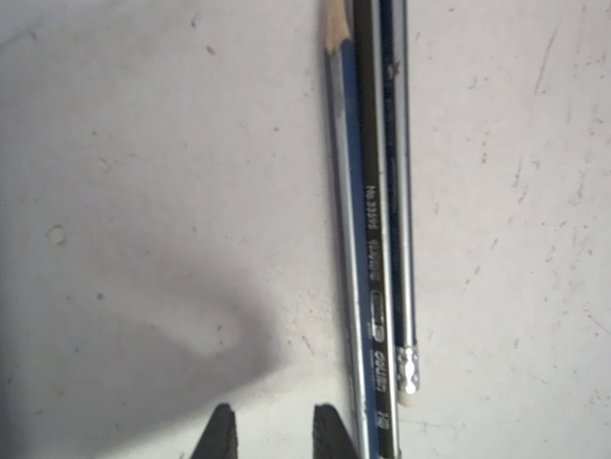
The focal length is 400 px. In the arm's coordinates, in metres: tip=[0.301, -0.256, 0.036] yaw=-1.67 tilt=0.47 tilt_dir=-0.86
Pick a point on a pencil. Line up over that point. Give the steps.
Pencil: at (339, 46)
Where the gripper would land: (262, 389)
Offset right in the image ≈ 0.017 m
Offset up in the image ≈ 0.085 m
Image right, in the arm's axes = (cos(yaw), sin(yaw)) = (cos(-1.67), sin(-1.67)) = (-0.099, -0.995)
Image up, in the arm's axes = (-sin(yaw), cos(yaw)) = (0.995, -0.099)
Move = offset right * image right + offset up * image up = 0.017 * (-0.099, -0.995) + 0.085 * (0.995, -0.099) = (0.083, -0.025) m
New position = tip + move = (0.301, -0.256) + (0.083, -0.025) = (0.384, -0.281) m
Length of the move = sqrt(0.083^2 + (-0.025)^2) = 0.087 m
Lined up already (within 0.02 m)? 0.087 >= 0.02, so no
